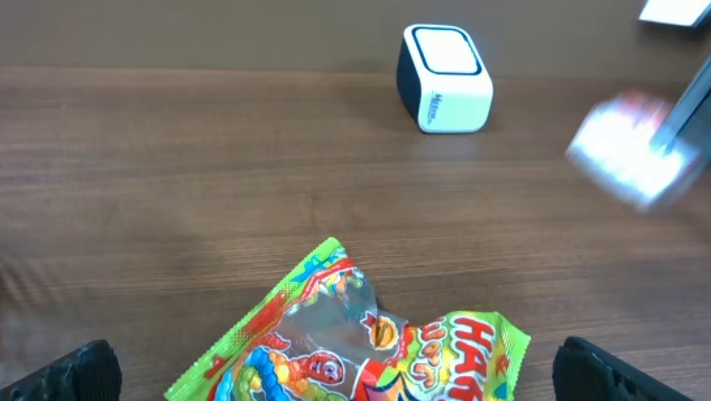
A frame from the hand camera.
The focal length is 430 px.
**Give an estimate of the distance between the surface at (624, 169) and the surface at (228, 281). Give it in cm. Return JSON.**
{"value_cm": 27.2}

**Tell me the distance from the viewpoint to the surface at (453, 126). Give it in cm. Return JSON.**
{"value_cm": 49.9}

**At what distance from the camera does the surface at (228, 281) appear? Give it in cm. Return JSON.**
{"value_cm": 29.5}

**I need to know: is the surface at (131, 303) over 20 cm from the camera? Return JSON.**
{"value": true}

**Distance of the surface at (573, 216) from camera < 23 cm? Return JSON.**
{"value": false}

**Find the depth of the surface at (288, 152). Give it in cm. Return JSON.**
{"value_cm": 43.4}

